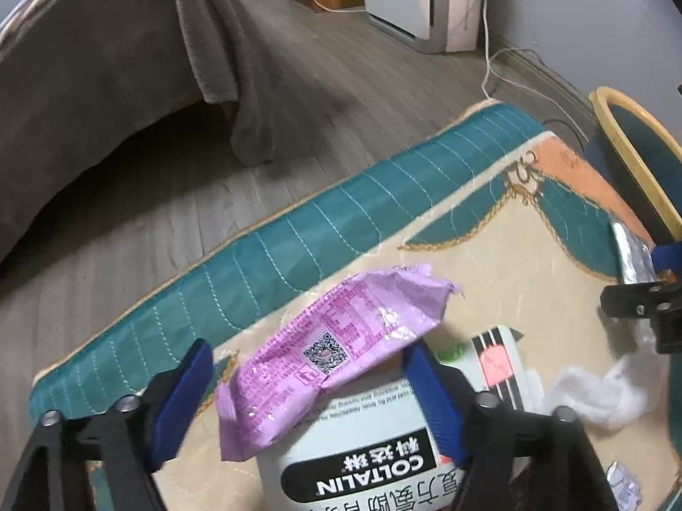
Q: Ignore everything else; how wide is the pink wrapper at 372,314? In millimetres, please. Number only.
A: 32
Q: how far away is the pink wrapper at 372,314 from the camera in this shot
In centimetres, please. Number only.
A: 10.8
